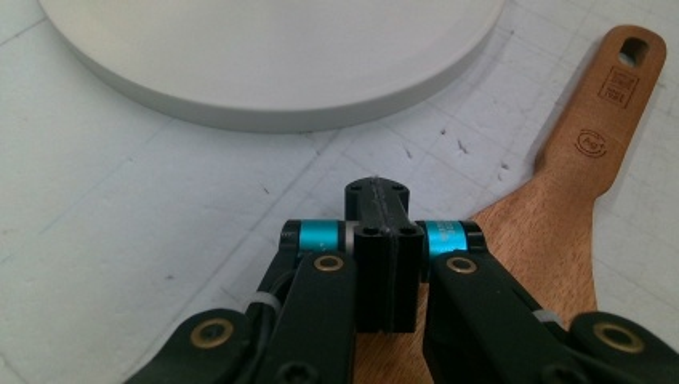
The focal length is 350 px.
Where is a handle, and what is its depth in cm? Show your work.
Pixel: (580, 156)
Endpoints: (574, 93), (634, 126)
Span in the image = sqrt((634 - 574)^2 + (126 - 93)^2) = 68 px
True span: about 2.5 cm
Depth = focal length * true span / span in the image = 350 * 2.5 / 68 = 12.9 cm
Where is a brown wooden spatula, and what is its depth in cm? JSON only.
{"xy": [535, 224], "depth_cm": 11.4}
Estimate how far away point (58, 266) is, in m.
0.101
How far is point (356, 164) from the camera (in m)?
0.122
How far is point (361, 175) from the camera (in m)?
0.121
